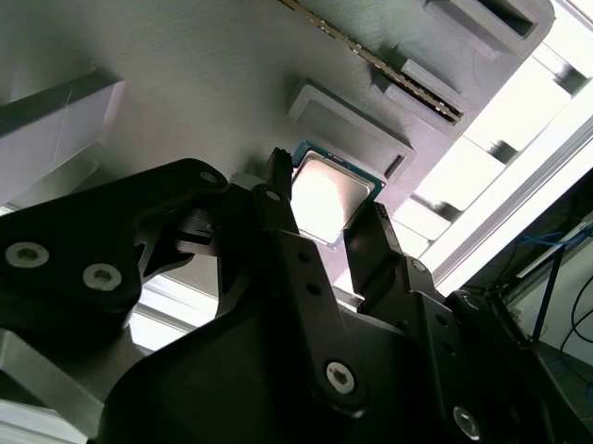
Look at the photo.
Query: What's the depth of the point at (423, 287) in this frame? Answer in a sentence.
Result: The z-distance from the camera to the point at (423, 287) is 111 mm.
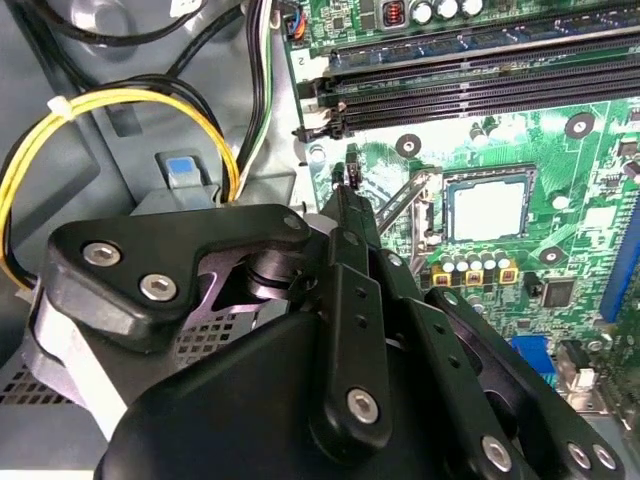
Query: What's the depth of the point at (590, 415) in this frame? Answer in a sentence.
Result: The z-distance from the camera to the point at (590, 415) is 238 mm.
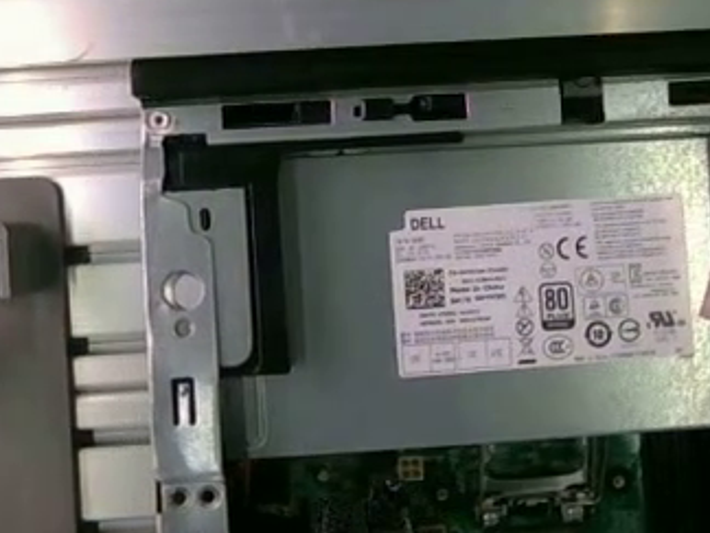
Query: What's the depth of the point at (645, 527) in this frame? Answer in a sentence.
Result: The z-distance from the camera to the point at (645, 527) is 378 mm.
